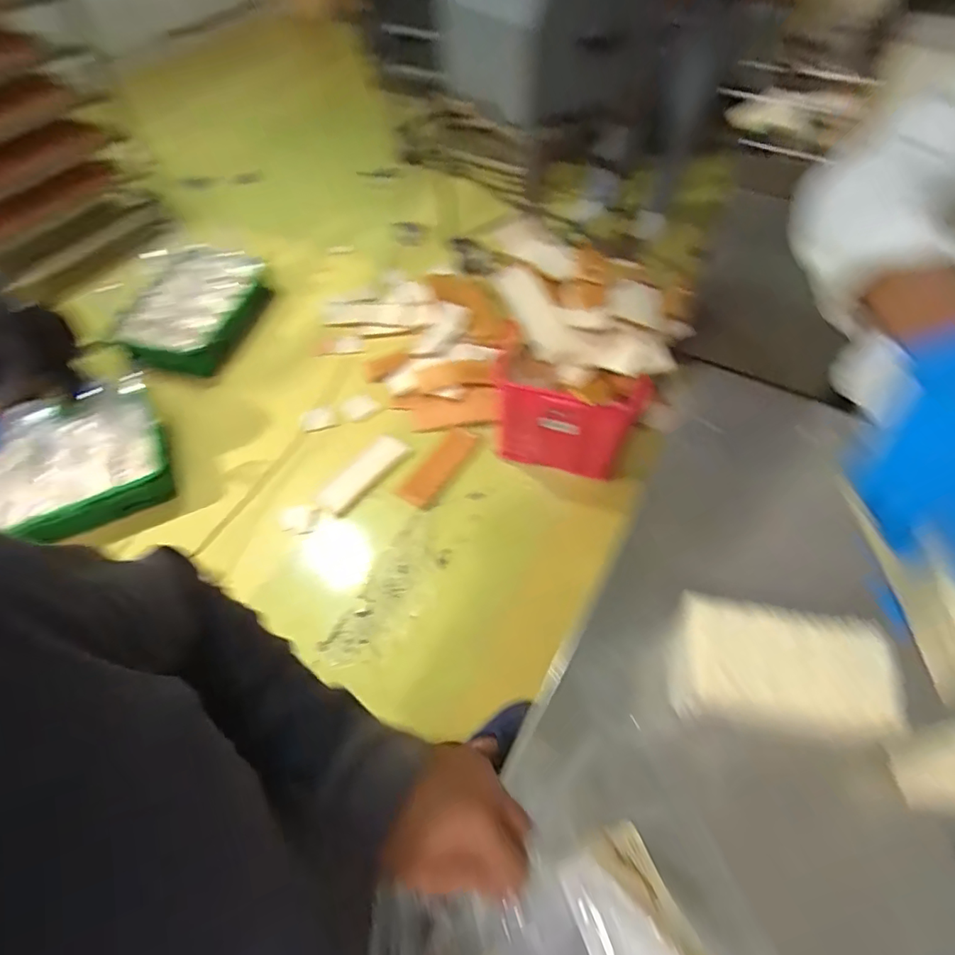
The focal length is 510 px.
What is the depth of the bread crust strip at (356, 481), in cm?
186.1
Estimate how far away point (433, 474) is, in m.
1.84
